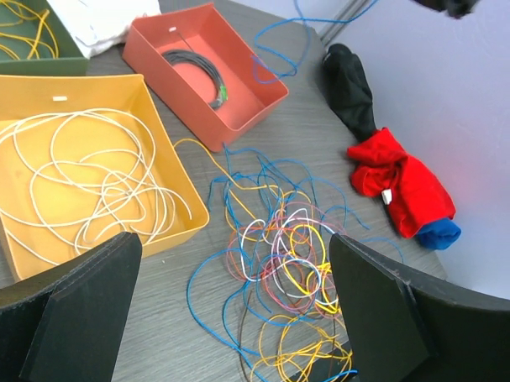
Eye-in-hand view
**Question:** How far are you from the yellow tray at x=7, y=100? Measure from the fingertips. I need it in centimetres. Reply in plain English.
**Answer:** The yellow tray at x=7, y=100 lies roughly 31 centimetres from the fingertips.

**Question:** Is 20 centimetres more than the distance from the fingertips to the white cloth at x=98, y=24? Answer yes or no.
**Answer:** No

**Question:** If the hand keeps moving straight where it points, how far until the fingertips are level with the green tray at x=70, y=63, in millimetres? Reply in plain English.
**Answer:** Depth-wise, along the approach, the green tray at x=70, y=63 lies in front of the fingers by 253 millimetres.

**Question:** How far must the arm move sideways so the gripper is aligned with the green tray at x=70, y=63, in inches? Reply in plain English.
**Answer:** The TCP must translate sideways to align with the green tray at x=70, y=63, by 7 inches left.

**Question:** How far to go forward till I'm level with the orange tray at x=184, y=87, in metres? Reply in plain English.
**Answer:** Depth-wise, along the approach, the orange tray at x=184, y=87 lies in front of the fingers by 0.32 metres.

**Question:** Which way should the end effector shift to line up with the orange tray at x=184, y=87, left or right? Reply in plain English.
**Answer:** Measured against the claw, the orange tray at x=184, y=87 lies left.

